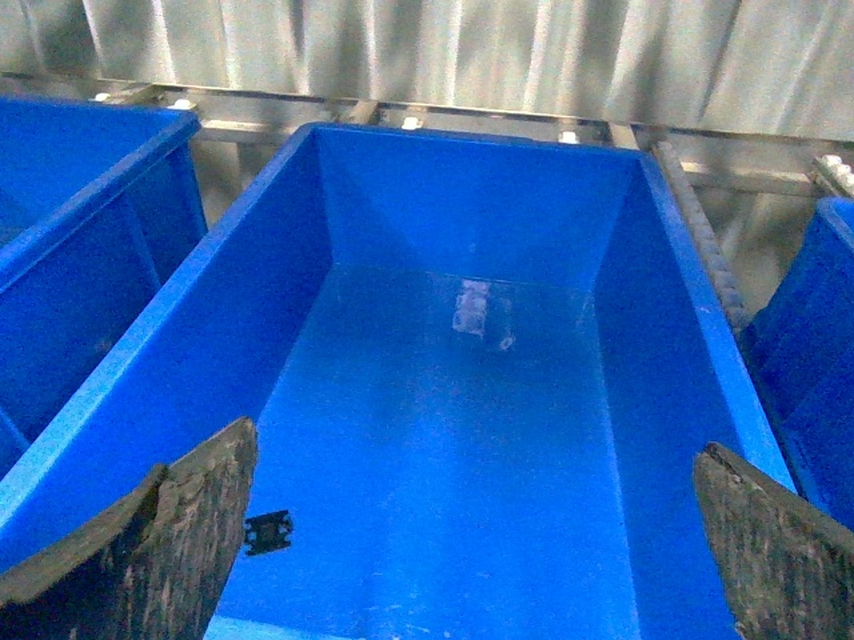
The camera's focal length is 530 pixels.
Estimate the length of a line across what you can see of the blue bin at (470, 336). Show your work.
Actual size ≈ 35.9 cm
Opposite edges: (86, 382), (749, 382)
Size in pixels = 749 − 86 = 663 px
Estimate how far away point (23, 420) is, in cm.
35.3
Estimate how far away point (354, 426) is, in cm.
47.5
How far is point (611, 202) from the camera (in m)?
0.58
